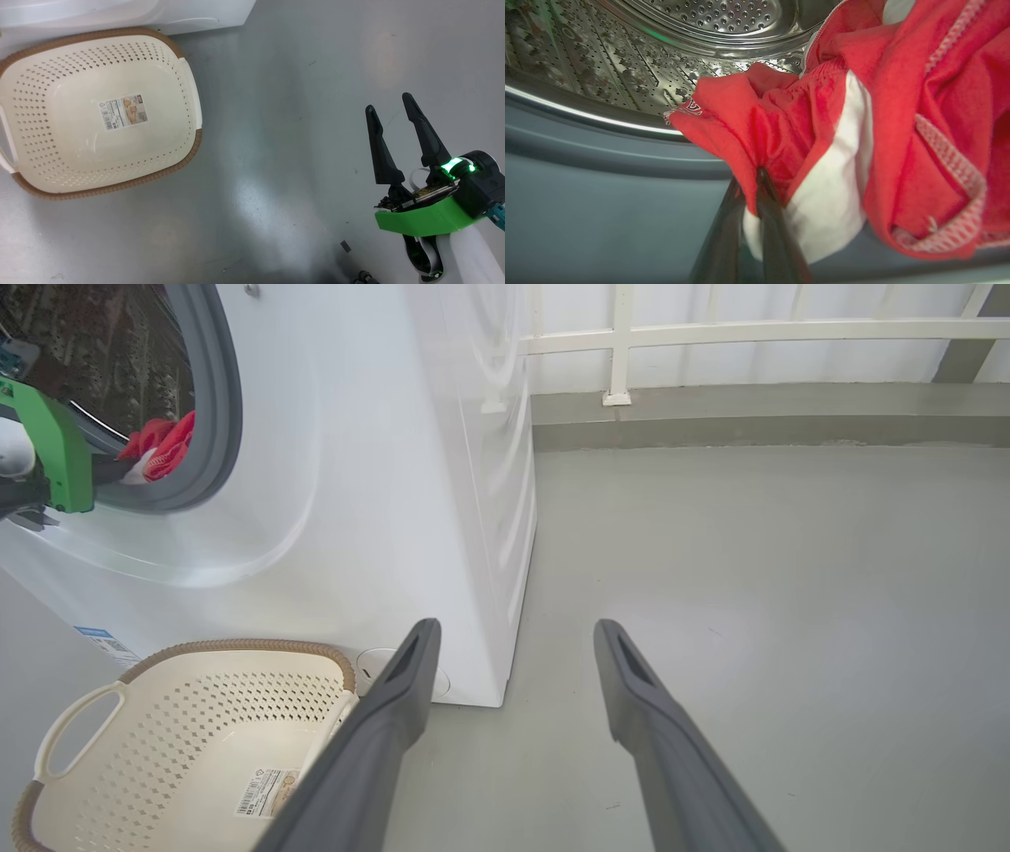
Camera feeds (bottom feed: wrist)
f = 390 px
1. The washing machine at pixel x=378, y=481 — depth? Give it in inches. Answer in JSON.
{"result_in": 10.8}
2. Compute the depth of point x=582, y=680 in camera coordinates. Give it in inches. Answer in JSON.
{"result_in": 20.7}
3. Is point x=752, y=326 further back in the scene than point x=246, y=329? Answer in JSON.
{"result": true}
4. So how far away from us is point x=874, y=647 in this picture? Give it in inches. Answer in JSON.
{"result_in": 19.8}
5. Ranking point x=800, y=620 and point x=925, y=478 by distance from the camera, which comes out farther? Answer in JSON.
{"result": "point x=925, y=478"}
